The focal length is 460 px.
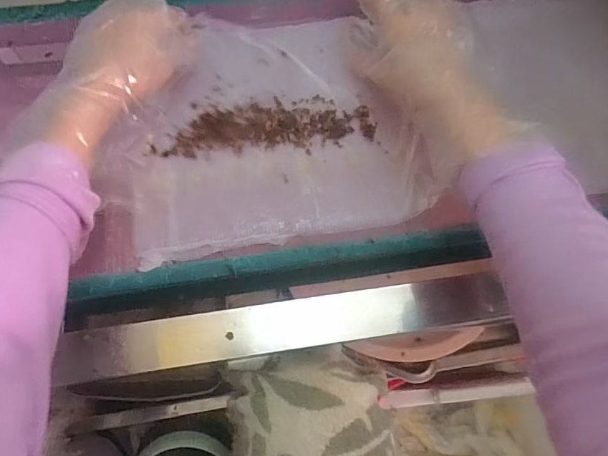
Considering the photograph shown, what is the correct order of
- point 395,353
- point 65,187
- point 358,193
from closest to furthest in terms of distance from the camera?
point 65,187, point 358,193, point 395,353

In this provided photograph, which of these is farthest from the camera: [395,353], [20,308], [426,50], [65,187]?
[395,353]

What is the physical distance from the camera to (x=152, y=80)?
344 mm

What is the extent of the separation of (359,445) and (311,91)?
0.993ft

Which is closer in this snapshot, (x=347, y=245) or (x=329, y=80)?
(x=347, y=245)

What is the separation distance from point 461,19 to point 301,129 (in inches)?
5.99

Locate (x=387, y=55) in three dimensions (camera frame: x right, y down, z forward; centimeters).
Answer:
(6.5, -13.7, 37.5)

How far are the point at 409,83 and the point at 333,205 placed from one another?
0.110 metres

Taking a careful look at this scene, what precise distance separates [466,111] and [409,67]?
0.058m

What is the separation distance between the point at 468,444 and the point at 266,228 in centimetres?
55.2

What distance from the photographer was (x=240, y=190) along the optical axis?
1.240 feet

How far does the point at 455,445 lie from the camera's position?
0.732 m

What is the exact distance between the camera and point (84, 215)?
0.302 metres

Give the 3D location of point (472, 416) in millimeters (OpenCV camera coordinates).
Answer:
(263, 298, 769)

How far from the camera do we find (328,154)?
1.316 feet

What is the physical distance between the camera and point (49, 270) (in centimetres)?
25.7

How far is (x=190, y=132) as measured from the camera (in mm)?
380

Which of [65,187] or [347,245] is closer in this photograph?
[65,187]

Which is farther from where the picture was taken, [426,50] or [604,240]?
[426,50]

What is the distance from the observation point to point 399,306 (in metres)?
0.573

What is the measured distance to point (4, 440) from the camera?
0.656 ft

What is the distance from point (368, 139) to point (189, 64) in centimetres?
16.9

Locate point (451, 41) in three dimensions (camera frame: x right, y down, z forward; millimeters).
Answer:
(110, -141, 365)
